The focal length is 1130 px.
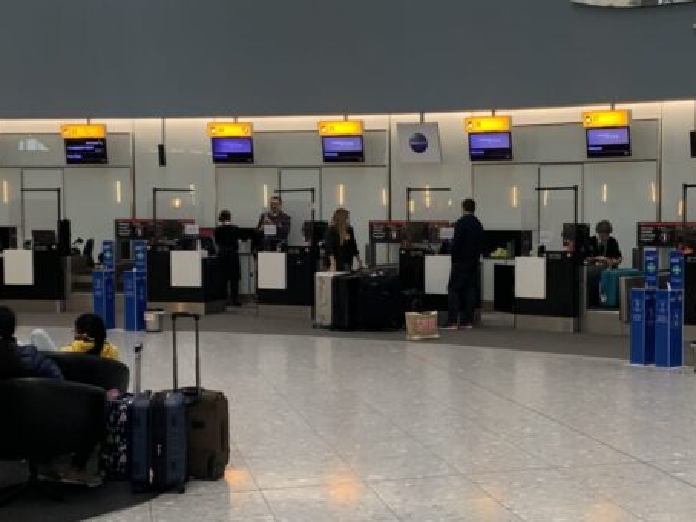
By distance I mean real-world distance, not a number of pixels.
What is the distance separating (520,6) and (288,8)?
3.59 m

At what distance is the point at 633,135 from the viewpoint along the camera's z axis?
15029 millimetres

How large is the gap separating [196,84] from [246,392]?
865 centimetres

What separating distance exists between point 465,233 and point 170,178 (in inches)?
232

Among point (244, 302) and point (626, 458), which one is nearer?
point (626, 458)

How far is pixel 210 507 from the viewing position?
5692mm

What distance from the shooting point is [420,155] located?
16.2 m

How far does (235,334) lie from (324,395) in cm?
478

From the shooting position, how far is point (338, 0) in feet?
53.2

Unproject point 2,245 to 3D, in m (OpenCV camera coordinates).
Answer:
(-4.84, -0.21, 16.95)

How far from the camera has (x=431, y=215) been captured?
54.9ft

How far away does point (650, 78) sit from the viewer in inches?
532

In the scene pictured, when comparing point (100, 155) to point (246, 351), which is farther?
point (100, 155)

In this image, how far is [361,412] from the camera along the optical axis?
832 cm

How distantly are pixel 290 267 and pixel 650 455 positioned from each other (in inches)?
385

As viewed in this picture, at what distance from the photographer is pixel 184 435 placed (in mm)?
6012

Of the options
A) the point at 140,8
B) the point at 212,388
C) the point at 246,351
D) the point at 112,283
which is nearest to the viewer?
the point at 212,388

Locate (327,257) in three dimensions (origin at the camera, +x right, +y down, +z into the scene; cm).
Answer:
(-25, -4, 1528)

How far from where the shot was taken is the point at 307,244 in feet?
54.4

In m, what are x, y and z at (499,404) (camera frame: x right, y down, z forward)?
(1.15, 1.10, 8.55)

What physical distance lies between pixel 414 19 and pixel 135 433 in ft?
35.0

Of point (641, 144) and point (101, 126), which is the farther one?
point (101, 126)

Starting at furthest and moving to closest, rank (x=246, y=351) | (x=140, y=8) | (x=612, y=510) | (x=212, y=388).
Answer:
(x=140, y=8) → (x=246, y=351) → (x=212, y=388) → (x=612, y=510)
